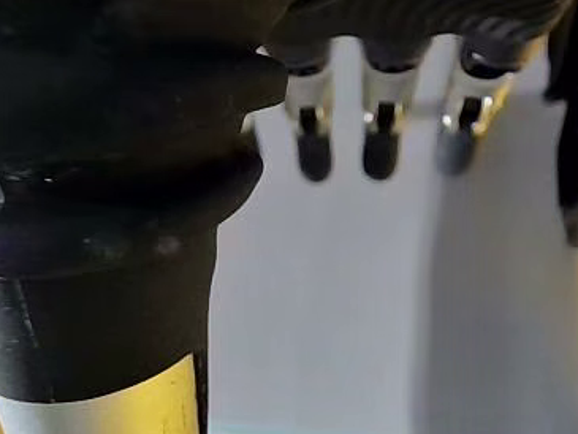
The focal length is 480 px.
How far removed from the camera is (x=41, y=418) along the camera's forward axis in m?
0.073

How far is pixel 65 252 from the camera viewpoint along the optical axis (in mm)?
60

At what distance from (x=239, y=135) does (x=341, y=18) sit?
0.128 feet

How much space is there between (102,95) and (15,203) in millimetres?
17

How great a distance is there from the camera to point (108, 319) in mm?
66

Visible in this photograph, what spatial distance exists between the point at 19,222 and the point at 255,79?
0.116 feet

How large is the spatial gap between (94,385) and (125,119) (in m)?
0.039

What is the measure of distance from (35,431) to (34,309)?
0.024 m

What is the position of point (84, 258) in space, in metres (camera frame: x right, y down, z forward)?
(-0.024, 0.005, 0.060)

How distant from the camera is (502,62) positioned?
0.119 meters

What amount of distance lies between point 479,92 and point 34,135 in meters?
0.130

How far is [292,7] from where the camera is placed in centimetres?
7.7

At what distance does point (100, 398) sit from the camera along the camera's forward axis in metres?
0.071

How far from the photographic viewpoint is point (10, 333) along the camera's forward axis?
0.066m

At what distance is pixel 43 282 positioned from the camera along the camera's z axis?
6.2 cm

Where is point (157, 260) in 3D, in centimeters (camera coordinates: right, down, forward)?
(-1.7, 0.6, 6.5)

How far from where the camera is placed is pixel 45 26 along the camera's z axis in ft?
0.158

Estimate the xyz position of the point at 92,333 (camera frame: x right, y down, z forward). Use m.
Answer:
(-0.026, 0.016, 0.067)
